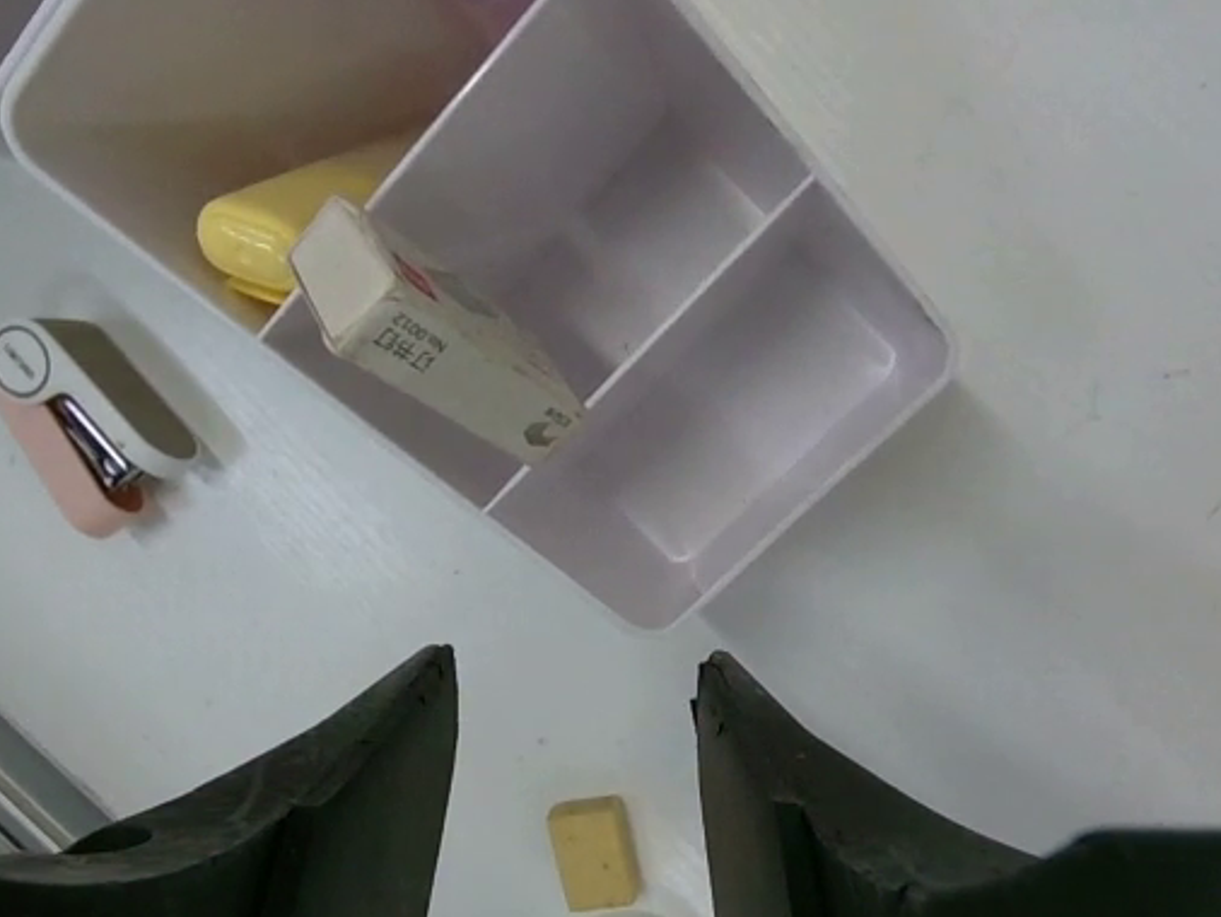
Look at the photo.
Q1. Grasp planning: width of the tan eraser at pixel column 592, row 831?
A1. ~2.5 centimeters

